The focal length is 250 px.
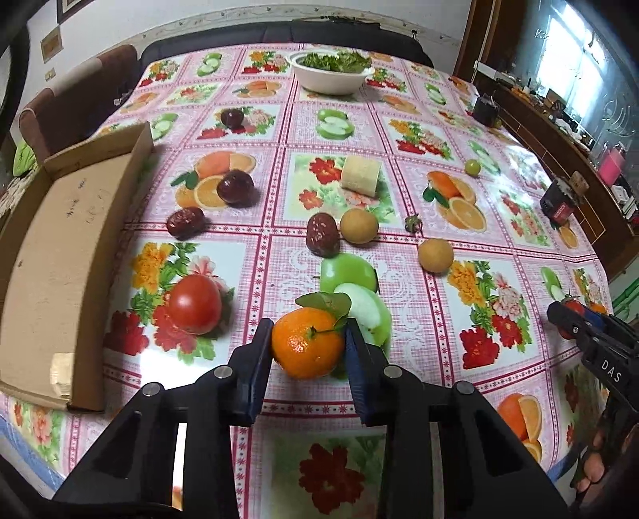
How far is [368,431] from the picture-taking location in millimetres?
110

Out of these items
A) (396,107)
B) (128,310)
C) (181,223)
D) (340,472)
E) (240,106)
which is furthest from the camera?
(396,107)

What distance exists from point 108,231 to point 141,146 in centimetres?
12.1

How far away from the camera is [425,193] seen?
22.0cm

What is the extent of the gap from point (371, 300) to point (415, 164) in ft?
0.603

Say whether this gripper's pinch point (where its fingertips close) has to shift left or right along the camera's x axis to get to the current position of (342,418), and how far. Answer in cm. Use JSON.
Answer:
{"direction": "right", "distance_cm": 1.9}

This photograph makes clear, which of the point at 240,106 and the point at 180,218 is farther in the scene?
the point at 240,106

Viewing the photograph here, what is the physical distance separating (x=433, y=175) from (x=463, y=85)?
53.4cm

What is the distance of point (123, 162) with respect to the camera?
0.220 meters

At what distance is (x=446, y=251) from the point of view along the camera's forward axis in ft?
0.518

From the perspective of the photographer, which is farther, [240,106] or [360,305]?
[240,106]

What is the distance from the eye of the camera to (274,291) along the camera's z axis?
15.6 centimetres

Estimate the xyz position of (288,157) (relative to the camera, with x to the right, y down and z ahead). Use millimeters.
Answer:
(-19, -106, 234)

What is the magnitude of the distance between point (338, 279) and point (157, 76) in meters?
0.571

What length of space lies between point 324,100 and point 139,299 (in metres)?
0.357

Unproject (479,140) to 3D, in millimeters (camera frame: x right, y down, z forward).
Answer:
(301, -212, 315)

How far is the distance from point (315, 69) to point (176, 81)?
302 mm

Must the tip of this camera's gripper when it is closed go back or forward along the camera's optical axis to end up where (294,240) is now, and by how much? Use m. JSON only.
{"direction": "forward", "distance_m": 0.048}

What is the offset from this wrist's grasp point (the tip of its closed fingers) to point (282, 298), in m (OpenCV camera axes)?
(-0.015, -0.012, 0.023)

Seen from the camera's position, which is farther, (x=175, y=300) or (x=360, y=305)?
(x=360, y=305)

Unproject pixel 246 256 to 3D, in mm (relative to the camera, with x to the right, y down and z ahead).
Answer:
(-42, -4, 168)

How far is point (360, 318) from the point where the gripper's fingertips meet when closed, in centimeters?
3.8

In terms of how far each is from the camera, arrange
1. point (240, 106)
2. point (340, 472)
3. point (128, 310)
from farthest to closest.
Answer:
point (240, 106) → point (128, 310) → point (340, 472)

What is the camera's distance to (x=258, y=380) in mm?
78

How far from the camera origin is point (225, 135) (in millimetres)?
255

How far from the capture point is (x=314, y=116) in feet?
0.941

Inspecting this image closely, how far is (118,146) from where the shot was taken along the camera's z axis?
8.60 inches
